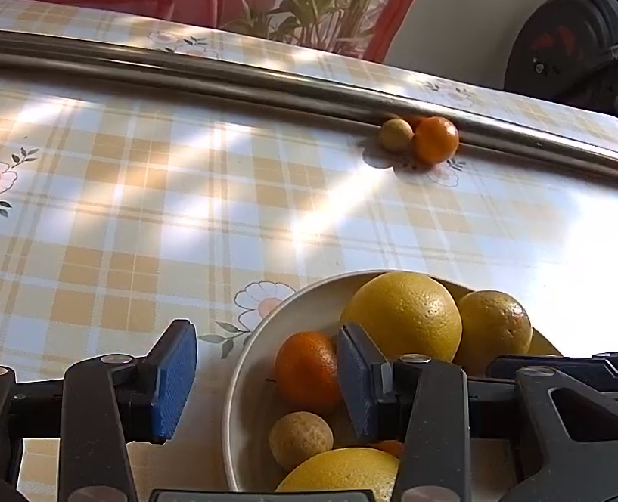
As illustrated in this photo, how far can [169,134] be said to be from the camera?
355 millimetres

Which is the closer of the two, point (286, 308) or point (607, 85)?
point (286, 308)

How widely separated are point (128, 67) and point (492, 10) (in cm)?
137.7

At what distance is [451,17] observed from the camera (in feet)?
4.76

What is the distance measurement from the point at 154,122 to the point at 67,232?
4.74 inches

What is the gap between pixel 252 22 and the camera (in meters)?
0.86

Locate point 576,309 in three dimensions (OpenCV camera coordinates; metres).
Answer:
(0.181, 0.042, 0.353)

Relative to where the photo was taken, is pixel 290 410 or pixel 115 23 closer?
pixel 290 410

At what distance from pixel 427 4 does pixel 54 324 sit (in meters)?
1.45

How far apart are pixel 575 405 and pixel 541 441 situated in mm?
17

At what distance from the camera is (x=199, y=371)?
24.1 cm

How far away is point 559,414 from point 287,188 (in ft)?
0.92

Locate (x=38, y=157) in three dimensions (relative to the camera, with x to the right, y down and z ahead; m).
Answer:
(-0.159, -0.053, 0.302)

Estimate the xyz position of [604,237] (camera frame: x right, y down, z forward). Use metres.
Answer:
(0.250, -0.007, 0.433)

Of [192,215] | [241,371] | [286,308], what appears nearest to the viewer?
[241,371]

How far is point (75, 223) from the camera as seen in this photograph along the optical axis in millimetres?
277

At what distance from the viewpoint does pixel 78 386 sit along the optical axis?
3.47 inches

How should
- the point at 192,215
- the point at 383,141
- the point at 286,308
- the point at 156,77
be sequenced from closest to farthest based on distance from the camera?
the point at 286,308 < the point at 192,215 < the point at 156,77 < the point at 383,141

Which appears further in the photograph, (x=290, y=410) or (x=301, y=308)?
(x=301, y=308)

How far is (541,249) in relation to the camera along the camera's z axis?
0.39 metres

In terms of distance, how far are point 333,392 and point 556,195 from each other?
0.33 m

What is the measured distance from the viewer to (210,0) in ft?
2.49

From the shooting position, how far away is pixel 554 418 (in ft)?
0.26
